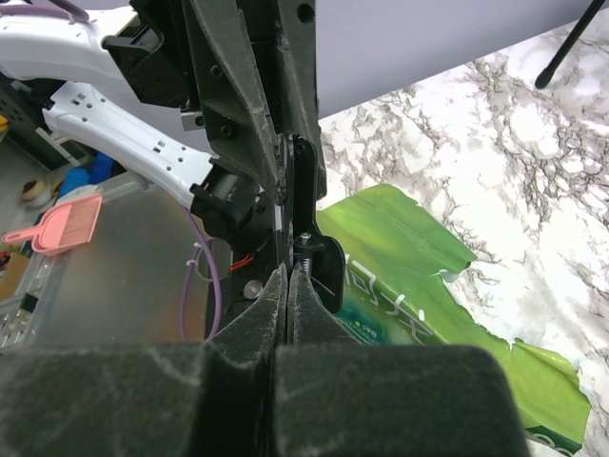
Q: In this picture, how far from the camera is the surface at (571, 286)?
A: That's 383 mm.
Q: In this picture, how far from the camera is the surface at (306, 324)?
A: That's 91 mm.
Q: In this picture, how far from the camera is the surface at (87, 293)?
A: That's 665 mm.
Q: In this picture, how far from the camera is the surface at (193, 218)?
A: That's 667 mm.
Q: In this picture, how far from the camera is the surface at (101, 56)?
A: That's 306 mm.
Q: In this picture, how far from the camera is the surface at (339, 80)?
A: That's 692 mm.
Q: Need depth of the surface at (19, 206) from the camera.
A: 2507 mm, roughly.
